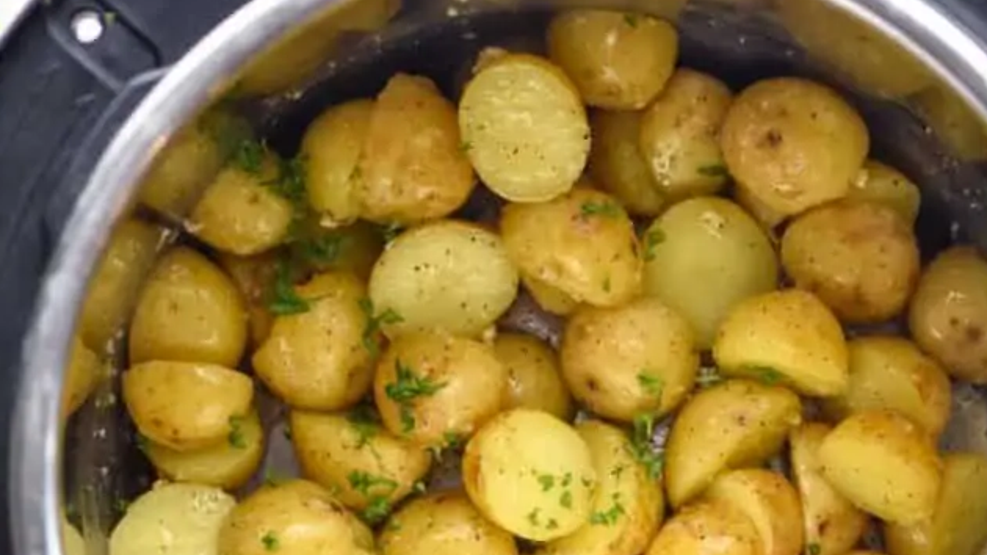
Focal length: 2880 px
The 3D distance between the potato pile at (567, 500) and the baby potato at (705, 261) comes to 67 mm.
From where the picture was taken, the baby potato at (705, 261) is about 680 mm away.
Along the camera's viewing axis, the golden yellow potato at (524, 127) is 655 mm out.
The depth of the potato pile is 664 mm.
The spot at pixel (644, 54) has a depth from the camera of 659 mm.
